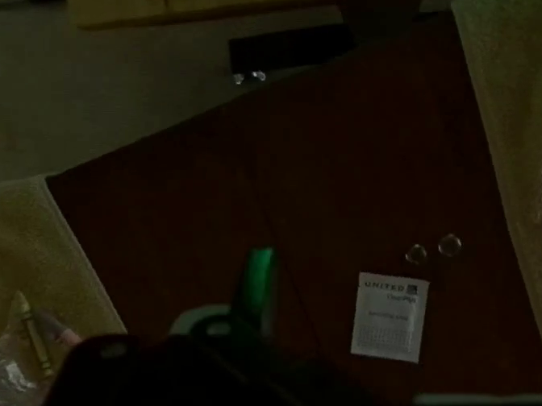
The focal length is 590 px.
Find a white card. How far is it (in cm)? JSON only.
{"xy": [391, 296], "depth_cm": 54.9}
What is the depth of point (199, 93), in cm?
134.1
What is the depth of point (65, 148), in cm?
139.3
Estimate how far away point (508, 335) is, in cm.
54.2
